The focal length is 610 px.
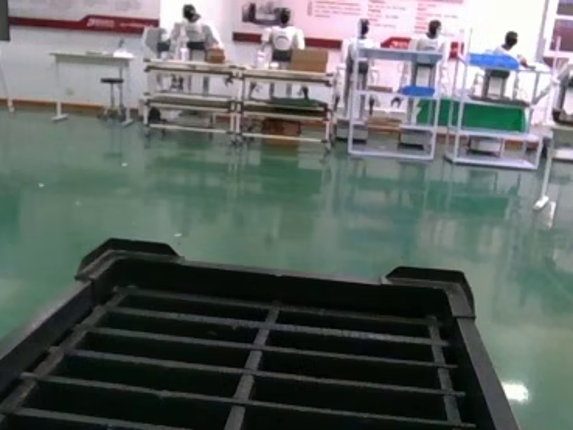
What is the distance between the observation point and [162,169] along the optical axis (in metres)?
4.80

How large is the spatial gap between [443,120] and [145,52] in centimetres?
304.3

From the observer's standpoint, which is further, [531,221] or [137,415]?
[531,221]

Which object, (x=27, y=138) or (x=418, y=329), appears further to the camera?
(x=27, y=138)

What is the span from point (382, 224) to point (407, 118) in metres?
2.31

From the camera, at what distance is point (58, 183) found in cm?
423.5

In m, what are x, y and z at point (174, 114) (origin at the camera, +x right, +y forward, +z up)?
(-1.102, 6.098, 0.993)

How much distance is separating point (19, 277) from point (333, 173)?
291.1cm

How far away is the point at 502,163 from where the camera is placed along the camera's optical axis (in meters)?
5.83

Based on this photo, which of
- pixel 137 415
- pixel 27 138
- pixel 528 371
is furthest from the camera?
pixel 27 138

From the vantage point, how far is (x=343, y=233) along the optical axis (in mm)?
3607

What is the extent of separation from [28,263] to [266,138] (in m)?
3.45

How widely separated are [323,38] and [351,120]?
0.93 meters

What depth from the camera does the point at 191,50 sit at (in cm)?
595.4

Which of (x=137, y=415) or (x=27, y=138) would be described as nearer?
(x=137, y=415)

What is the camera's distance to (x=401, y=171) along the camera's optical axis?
535.0cm

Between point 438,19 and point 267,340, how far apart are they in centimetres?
592.4

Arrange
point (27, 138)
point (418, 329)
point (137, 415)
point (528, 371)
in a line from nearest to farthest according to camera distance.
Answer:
point (137, 415)
point (418, 329)
point (528, 371)
point (27, 138)

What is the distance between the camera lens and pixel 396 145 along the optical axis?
19.553ft

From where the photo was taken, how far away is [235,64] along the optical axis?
5869mm

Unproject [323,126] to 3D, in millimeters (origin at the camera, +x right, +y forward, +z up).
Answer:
(363, 5951, 852)

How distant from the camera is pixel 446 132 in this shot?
5830 mm

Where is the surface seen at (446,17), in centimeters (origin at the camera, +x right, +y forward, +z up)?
(154.7, 594.6, 190.3)
